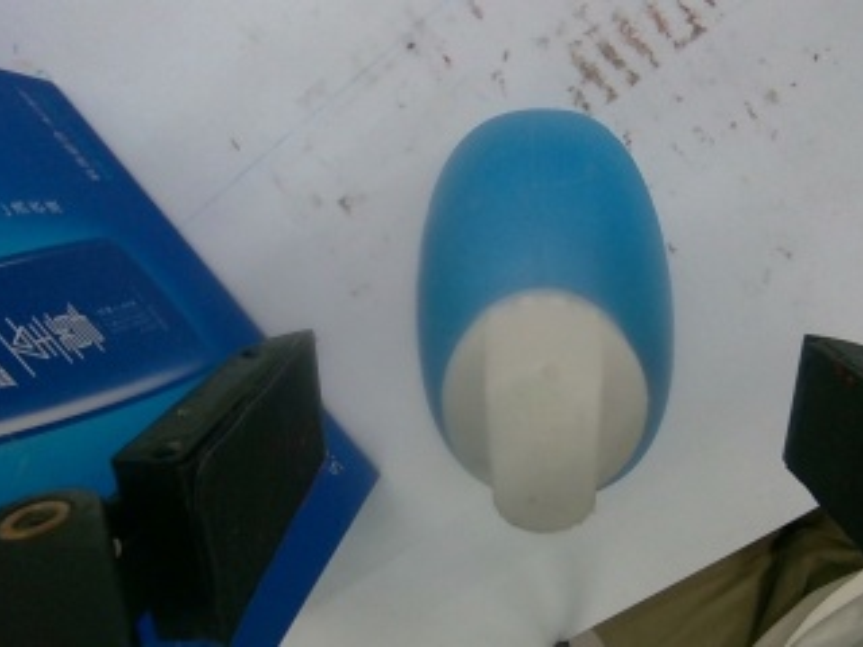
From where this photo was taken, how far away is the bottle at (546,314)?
The depth is 8.9 cm.
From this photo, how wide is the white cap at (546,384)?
Roughly 3.0 cm.
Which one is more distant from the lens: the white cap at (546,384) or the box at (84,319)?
The box is more distant.
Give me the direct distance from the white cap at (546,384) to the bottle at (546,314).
They're about 1.2 cm apart.
